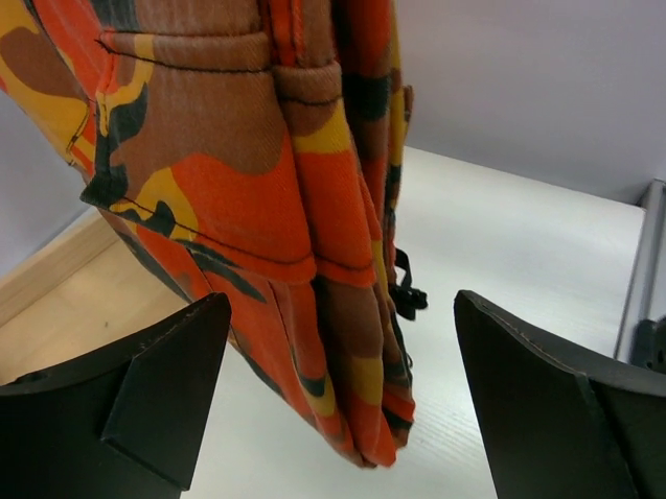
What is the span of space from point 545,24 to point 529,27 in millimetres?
17

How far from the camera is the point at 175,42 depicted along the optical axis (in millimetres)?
98

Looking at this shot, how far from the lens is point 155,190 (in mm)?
137

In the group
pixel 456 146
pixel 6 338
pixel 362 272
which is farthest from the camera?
pixel 456 146

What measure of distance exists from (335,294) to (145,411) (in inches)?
2.40

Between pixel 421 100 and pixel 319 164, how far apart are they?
0.578m

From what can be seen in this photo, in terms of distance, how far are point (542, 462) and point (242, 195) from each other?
94 millimetres

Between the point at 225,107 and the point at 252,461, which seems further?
the point at 252,461

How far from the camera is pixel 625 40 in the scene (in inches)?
17.04

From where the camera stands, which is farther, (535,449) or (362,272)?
(362,272)

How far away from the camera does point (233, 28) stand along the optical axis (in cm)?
8.7

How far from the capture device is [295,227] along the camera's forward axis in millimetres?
110

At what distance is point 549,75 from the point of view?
1.640 ft

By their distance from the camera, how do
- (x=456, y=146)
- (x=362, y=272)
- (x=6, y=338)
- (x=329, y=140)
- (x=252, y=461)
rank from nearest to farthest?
1. (x=329, y=140)
2. (x=362, y=272)
3. (x=252, y=461)
4. (x=6, y=338)
5. (x=456, y=146)

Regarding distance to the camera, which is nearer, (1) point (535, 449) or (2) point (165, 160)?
(1) point (535, 449)

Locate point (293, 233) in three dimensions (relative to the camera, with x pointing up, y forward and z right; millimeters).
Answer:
(4, 111, -11)

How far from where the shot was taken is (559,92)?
507 mm

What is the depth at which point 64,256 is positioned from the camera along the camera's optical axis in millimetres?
524

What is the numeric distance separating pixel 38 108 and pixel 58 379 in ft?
0.729

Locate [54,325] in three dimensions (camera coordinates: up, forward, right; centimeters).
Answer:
(-9.1, 49.1, -33.5)

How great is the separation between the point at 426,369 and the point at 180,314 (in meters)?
0.329

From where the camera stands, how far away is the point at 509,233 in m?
0.486

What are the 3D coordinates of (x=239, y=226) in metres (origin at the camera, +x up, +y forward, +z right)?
(0.007, 0.117, -0.026)
